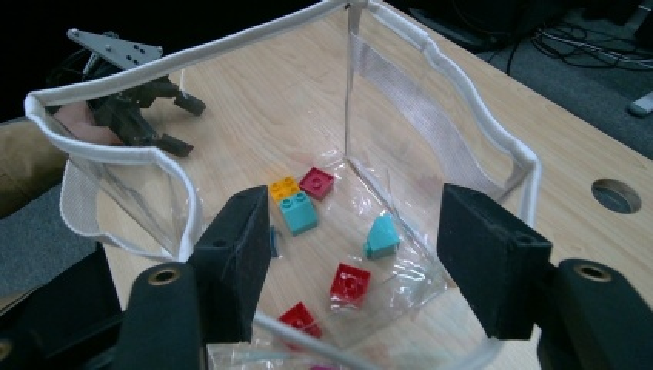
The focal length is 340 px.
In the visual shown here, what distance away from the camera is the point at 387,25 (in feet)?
0.795

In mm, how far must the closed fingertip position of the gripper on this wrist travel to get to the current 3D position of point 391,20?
182

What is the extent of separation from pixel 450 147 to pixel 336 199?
0.595ft

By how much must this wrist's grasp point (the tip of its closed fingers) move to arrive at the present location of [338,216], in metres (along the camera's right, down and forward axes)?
(0.005, 0.026, 0.267)

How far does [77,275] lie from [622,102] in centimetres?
195.1

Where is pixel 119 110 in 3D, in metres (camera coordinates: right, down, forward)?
(-0.237, -0.087, 0.382)

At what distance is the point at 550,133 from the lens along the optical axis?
44.4 cm

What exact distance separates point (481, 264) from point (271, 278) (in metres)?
0.284

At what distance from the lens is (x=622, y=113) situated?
1392mm

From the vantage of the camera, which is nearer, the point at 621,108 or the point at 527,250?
the point at 527,250

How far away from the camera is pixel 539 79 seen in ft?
5.061

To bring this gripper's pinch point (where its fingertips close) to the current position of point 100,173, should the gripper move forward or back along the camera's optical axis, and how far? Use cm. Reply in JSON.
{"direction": "forward", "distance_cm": 8.6}

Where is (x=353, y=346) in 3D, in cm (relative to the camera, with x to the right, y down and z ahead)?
(2.5, 14.3, 29.9)

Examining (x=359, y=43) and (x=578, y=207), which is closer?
(x=359, y=43)

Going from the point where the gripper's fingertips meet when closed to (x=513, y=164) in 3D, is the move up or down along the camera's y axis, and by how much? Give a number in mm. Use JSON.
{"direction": "up", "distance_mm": 19}

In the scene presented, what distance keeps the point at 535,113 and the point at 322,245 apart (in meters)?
0.359

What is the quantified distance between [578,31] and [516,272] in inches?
90.38

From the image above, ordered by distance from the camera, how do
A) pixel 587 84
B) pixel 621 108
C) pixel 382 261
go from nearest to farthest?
pixel 382 261
pixel 621 108
pixel 587 84

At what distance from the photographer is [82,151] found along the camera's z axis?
0.179 m

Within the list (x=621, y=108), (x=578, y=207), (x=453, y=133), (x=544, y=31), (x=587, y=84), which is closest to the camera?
(x=453, y=133)

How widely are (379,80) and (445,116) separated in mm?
67

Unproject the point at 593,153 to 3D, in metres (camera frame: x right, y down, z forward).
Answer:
(0.341, -0.042, 0.421)

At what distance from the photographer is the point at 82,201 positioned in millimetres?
219

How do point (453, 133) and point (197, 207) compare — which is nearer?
point (197, 207)

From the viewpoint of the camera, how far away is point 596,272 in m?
0.064

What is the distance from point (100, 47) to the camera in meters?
0.339

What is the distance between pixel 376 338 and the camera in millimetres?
302
